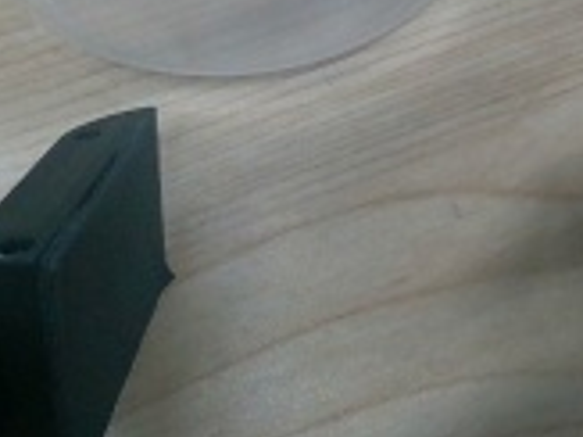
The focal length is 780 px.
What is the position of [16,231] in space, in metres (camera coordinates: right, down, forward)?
(-0.024, 0.001, 0.070)

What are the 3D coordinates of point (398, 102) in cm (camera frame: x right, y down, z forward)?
(1.7, -1.8, 11.9)

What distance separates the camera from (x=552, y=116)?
0.384 feet

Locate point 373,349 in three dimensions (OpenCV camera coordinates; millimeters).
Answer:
(11, 17, 104)

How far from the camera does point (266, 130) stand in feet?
0.39

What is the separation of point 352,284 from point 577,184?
1.45 inches

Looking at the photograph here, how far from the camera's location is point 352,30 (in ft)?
0.39

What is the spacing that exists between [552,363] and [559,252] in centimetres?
1.6

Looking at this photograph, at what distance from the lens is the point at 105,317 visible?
78 millimetres

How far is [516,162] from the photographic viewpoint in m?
0.11

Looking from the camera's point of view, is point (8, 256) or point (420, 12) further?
point (420, 12)

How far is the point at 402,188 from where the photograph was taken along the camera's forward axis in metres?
0.11

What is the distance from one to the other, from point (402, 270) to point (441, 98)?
0.095 ft

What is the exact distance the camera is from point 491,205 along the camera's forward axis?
11.2 cm

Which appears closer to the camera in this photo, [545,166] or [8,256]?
[8,256]

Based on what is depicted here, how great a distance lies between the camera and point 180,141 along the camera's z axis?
0.12 metres

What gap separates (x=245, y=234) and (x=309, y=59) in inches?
1.15

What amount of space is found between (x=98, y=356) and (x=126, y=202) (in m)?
0.02

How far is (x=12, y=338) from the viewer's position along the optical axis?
68 mm
